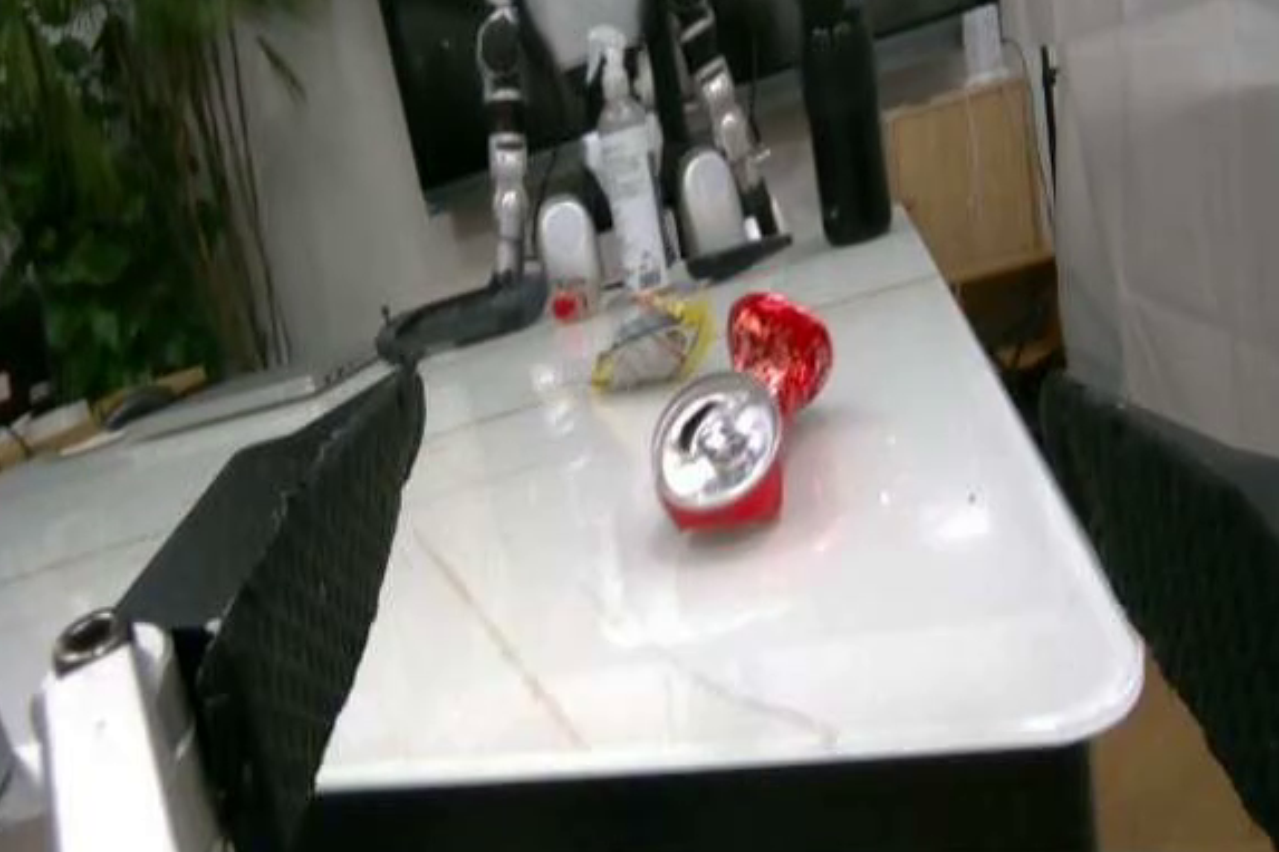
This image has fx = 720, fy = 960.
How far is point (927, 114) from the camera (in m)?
2.07
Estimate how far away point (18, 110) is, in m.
2.33
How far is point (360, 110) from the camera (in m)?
2.78
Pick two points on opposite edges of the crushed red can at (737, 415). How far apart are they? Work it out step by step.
True size ≈ 11.2 cm
Edges: (696, 529), (781, 296)
Size in the image = √((781 − 696)² + (529 − 296)²) = 248 px
